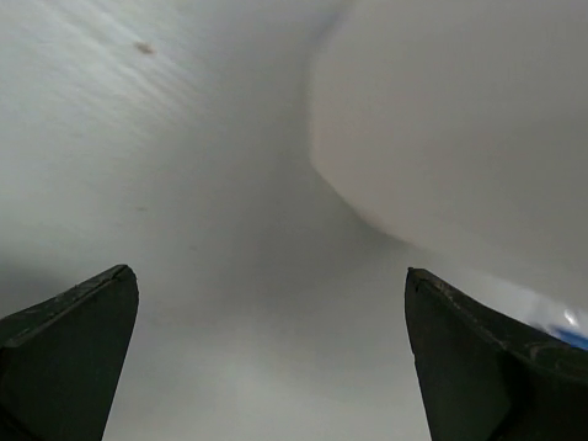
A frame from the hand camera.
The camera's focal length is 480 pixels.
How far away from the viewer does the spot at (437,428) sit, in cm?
11.7 cm.
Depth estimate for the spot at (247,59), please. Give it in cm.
26.1 cm.
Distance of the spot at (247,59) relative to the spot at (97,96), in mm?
81 mm.
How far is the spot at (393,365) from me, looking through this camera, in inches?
13.4 in.
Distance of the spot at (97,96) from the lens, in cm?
22.9 cm.
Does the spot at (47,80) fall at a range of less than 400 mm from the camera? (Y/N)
Y.
